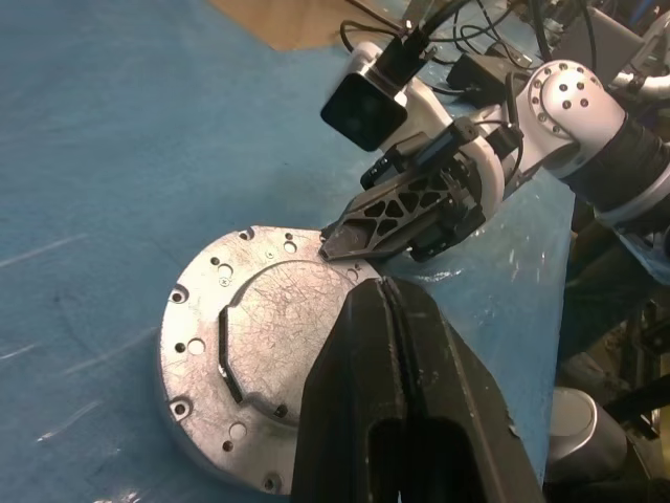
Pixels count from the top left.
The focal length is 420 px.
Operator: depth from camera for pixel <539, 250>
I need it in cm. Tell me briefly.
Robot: Seen from the camera, pixel <539, 250> lies at a depth of 37.8 cm.
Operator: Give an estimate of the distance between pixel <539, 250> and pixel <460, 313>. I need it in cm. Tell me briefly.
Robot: distance from pixel <539, 250> to pixel <460, 313> is roughly 16.2 cm
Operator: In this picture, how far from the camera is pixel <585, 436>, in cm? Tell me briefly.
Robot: Looking through the camera, pixel <585, 436> is about 34.1 cm away.
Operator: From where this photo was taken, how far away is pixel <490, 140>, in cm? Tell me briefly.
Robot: Pixel <490, 140> appears at a camera distance of 22.3 cm.
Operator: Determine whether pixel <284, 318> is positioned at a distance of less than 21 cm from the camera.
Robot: yes
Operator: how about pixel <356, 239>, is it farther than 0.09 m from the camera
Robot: yes
